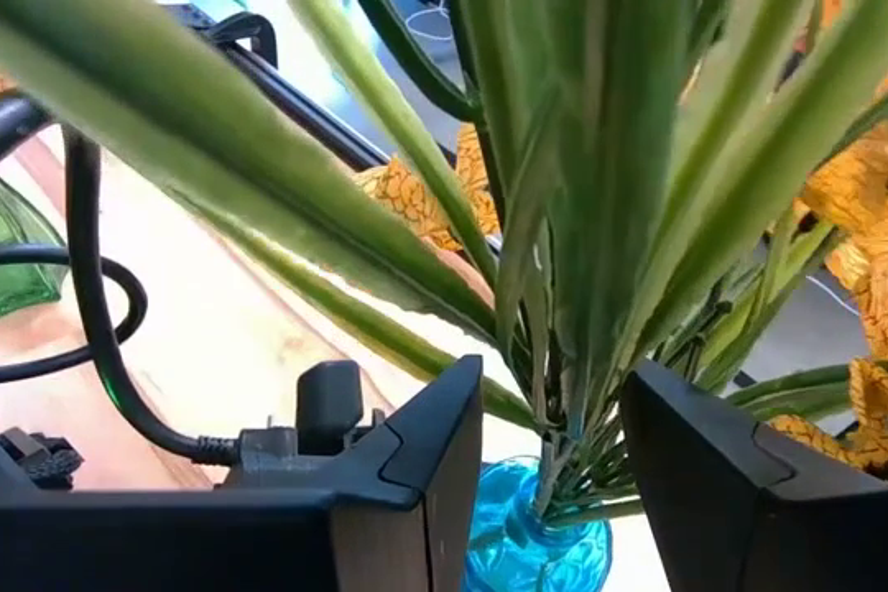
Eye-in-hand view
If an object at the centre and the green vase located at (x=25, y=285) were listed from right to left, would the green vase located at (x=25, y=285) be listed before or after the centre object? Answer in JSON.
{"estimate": "after"}

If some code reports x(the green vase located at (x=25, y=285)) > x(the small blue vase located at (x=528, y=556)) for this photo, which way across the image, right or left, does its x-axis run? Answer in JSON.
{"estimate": "left"}

